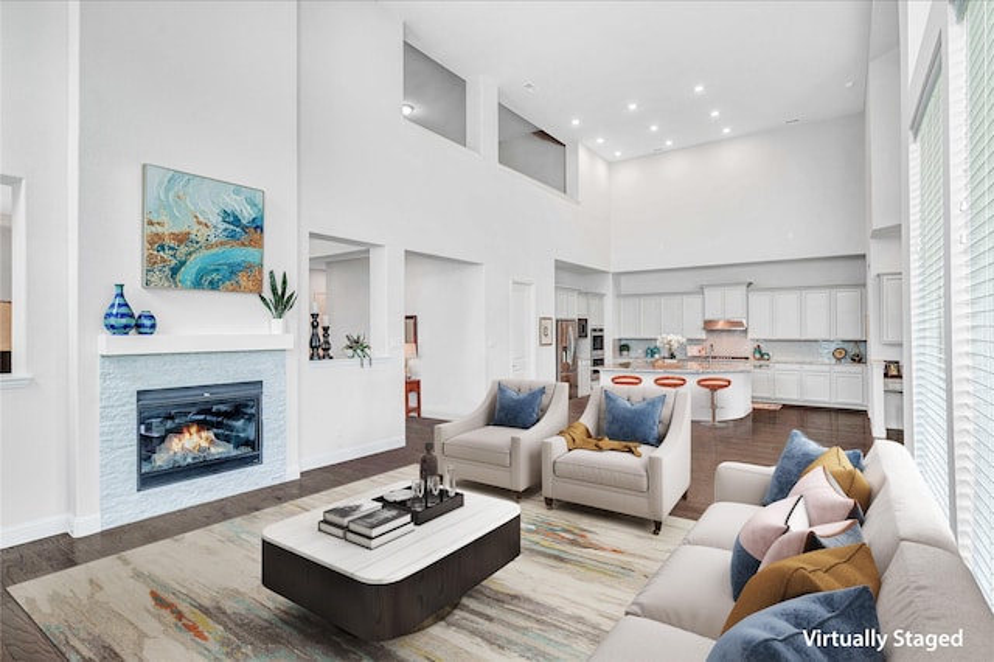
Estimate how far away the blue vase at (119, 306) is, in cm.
360.2
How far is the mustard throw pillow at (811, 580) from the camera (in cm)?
123.1
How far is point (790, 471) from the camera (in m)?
2.38
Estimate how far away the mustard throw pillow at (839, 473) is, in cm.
195.1
